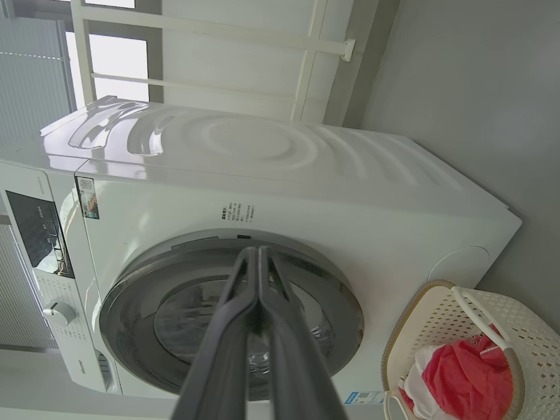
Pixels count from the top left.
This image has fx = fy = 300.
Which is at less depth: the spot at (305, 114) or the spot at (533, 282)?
The spot at (533, 282)

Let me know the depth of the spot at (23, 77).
129.3 cm

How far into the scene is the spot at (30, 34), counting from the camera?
123.4 cm

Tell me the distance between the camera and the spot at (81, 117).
55.0 cm

